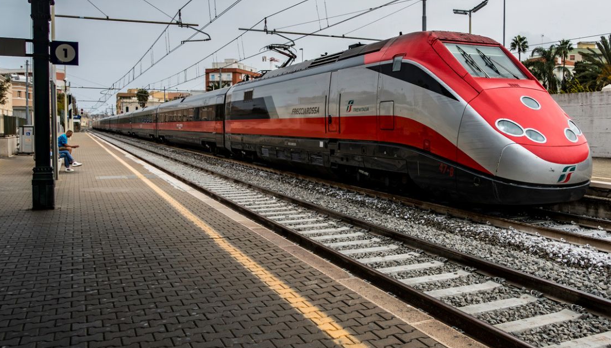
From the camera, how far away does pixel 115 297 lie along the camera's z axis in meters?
4.55

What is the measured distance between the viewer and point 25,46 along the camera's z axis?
869 centimetres

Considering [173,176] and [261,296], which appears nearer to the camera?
[261,296]

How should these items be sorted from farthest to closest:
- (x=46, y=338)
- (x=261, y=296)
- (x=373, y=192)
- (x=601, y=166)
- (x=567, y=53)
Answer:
(x=567, y=53) > (x=601, y=166) > (x=373, y=192) > (x=261, y=296) > (x=46, y=338)

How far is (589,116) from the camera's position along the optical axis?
55.7 ft

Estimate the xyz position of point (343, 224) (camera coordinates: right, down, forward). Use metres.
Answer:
(0.60, 0.80, 8.15)

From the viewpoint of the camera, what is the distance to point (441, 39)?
349 inches

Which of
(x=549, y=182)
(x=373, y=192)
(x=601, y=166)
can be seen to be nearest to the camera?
(x=549, y=182)

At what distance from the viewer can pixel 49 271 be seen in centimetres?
529

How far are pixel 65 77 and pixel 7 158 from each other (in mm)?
14883

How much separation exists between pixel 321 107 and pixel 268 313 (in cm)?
857

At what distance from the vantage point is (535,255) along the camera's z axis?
6204 millimetres

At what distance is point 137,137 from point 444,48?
4901 centimetres

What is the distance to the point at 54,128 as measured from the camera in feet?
45.5

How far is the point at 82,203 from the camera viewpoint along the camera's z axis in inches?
391

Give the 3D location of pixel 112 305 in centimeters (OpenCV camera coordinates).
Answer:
(-161, 110, 433)

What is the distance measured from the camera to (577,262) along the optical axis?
18.9 ft

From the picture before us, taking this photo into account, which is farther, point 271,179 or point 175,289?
point 271,179

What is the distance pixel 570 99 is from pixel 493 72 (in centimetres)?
1086

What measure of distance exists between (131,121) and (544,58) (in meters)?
49.0

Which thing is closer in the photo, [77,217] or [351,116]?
[77,217]

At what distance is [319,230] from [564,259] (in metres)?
3.33

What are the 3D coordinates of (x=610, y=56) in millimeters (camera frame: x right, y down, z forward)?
(24021, -9212, 39948)
